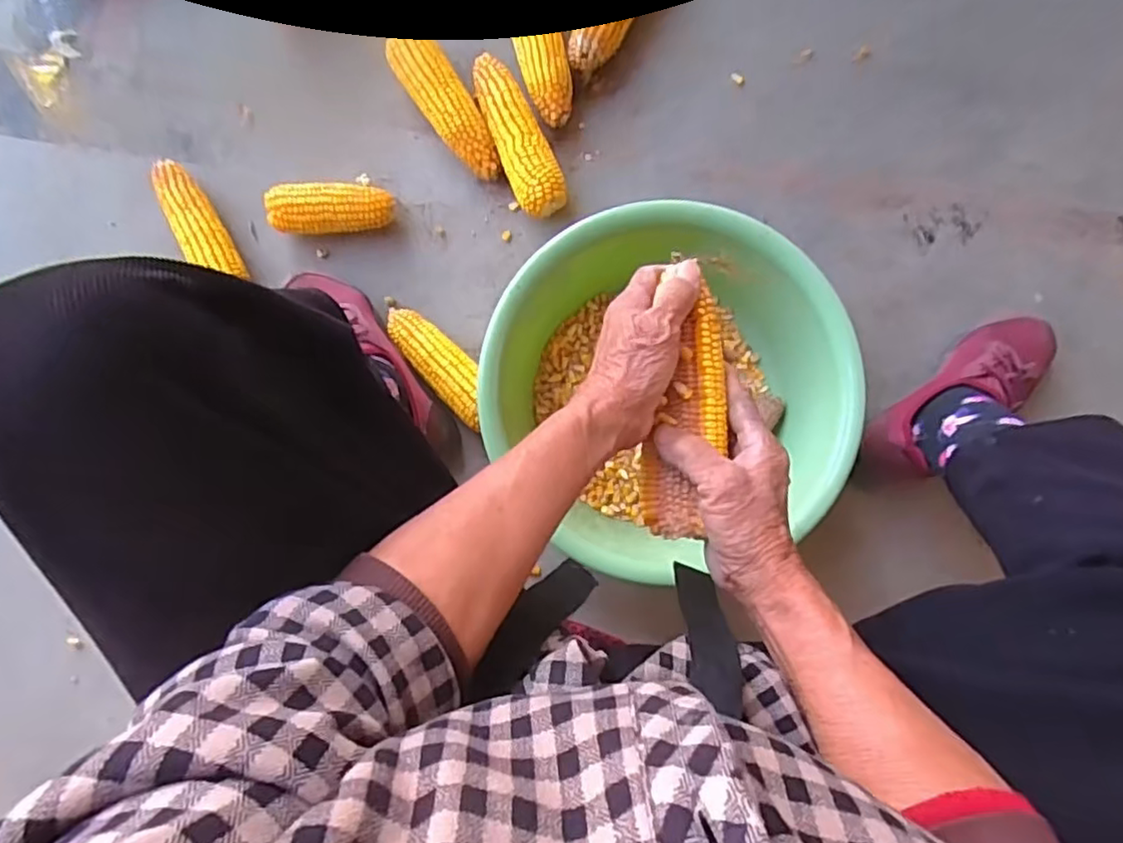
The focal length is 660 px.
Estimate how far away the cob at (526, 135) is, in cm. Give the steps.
Edge pixels: (483, 53), (550, 214)
True size ≈ 19.1 cm
Size in pixels = √((550 - 483)² + (214 - 53)²) = 174 px
Depth = focal length × true size / size in pixels = 660 × 19.1 / 174 = 72.4 cm
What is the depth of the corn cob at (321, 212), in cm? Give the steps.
Edge pixels: (264, 208), (395, 208)
True size ≈ 14.5 cm
Size in pixels = 395 - 264 = 131 px
Depth = focal length × true size / size in pixels = 660 × 14.5 / 131 = 73.1 cm
